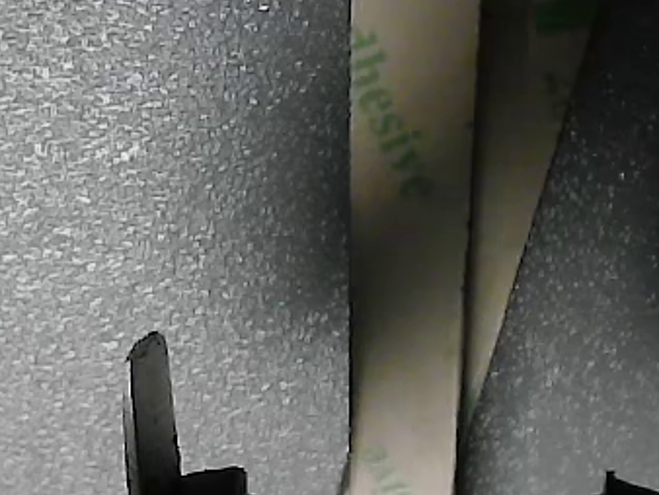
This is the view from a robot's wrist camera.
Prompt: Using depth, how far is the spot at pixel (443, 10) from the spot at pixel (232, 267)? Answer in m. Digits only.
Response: 0.038

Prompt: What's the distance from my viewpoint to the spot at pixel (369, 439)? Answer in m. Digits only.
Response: 0.136

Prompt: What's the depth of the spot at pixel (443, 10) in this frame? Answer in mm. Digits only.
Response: 118

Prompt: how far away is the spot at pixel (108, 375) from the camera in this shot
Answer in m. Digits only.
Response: 0.148

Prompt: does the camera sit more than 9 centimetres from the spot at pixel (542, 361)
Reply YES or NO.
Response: YES

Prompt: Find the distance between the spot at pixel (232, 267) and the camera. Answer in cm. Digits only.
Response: 14.0

